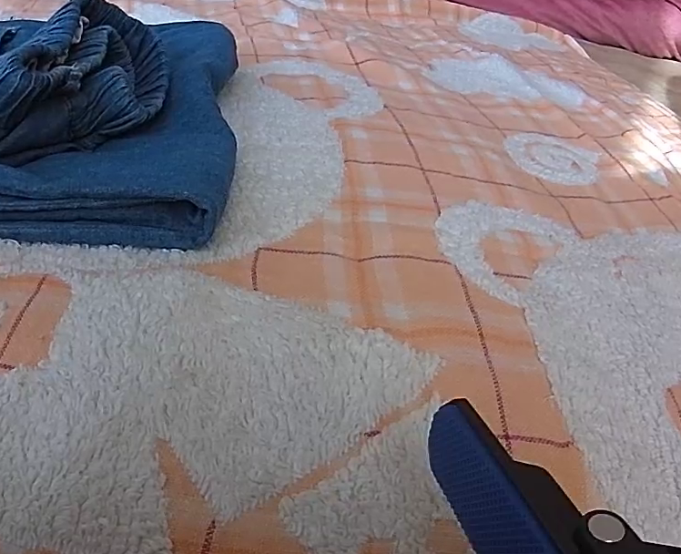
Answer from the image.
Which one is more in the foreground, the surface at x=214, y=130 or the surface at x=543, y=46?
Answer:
surface at x=214, y=130
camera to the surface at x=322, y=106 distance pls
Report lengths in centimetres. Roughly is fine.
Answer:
32
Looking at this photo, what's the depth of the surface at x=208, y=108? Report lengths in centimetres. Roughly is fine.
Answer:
25
